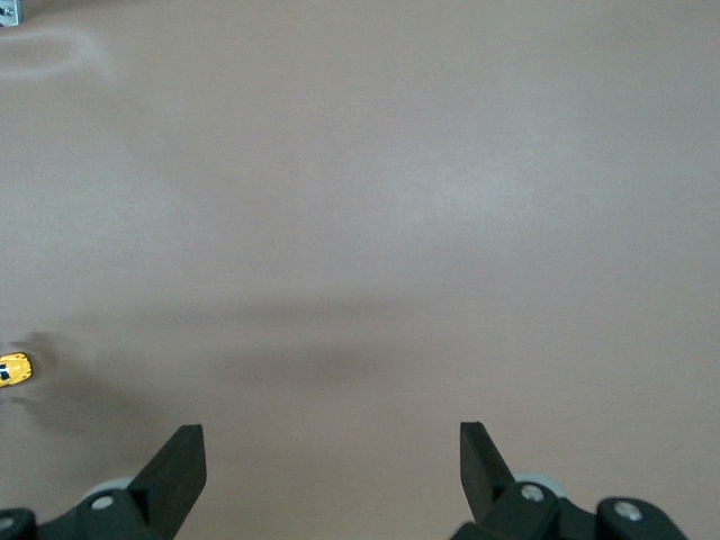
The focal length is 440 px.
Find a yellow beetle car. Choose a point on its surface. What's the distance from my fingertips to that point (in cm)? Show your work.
Where the fingertips would meet: at (334, 430), depth ≈ 16.4 cm
Yellow beetle car: at (16, 368), depth ≈ 64.5 cm
Ahead = object depth - fingertip depth = 64.5 - 16.4 = 48.1 cm
Right of the fingertips ≈ -50.7 cm
Down from the fingertips ≈ 8.5 cm
Straight-line distance = √(ahead² + right² + down²) = √(48.1² + (-50.7)² + 8.5²) = 70.4 cm
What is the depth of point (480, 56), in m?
0.587
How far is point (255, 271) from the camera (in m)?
0.643
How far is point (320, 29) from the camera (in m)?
0.603
